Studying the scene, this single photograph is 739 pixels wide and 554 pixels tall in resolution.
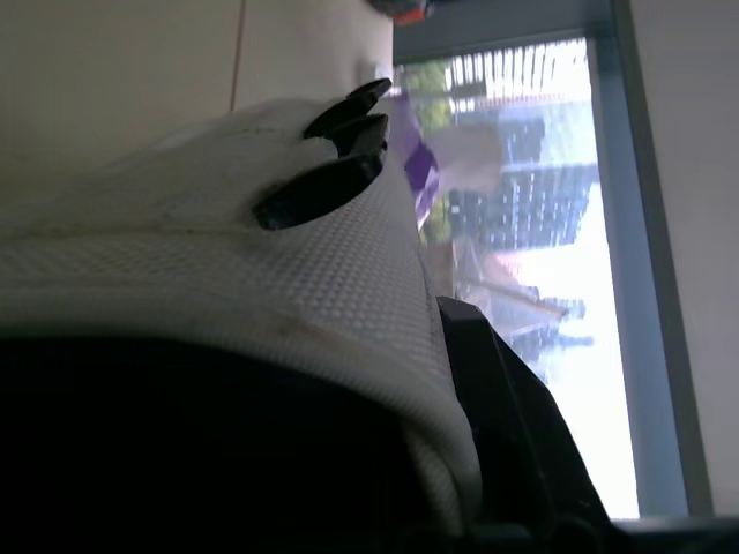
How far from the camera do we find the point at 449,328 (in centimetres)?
7.3

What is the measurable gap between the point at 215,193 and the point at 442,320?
42 mm

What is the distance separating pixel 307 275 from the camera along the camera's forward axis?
60 millimetres

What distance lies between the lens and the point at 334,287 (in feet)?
0.196

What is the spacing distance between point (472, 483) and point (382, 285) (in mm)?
30

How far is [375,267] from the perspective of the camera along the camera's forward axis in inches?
2.54

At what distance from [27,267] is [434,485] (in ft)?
0.213

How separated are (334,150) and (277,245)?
0.031 metres

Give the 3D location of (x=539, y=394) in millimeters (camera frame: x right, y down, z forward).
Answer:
(25, 17, 67)

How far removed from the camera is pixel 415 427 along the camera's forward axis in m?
0.060

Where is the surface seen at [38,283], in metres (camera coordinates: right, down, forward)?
(-0.045, 0.001, 0.061)

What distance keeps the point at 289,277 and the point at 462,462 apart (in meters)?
0.034

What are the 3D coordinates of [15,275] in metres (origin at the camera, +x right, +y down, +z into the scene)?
(-0.050, 0.000, 0.063)

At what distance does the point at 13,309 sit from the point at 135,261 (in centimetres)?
1.6

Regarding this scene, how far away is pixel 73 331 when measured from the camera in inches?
2.39

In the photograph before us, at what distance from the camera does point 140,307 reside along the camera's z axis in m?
0.059

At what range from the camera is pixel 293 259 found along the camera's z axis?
61 millimetres

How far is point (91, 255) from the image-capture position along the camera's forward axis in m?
0.066
